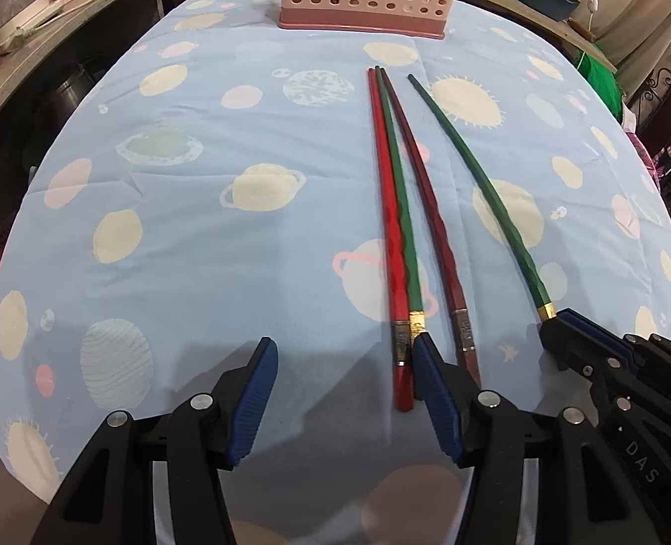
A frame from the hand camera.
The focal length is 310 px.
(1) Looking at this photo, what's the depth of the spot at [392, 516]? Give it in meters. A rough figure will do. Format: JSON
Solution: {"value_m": 0.10}
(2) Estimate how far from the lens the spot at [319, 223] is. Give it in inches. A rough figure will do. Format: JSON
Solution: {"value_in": 6}
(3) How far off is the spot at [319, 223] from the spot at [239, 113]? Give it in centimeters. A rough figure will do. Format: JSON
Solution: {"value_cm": 10}
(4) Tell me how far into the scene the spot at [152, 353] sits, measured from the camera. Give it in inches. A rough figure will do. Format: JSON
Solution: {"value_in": 5}
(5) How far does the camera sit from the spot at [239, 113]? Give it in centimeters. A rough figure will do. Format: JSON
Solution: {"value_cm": 18}
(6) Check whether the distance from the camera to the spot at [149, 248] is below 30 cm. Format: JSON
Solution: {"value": true}
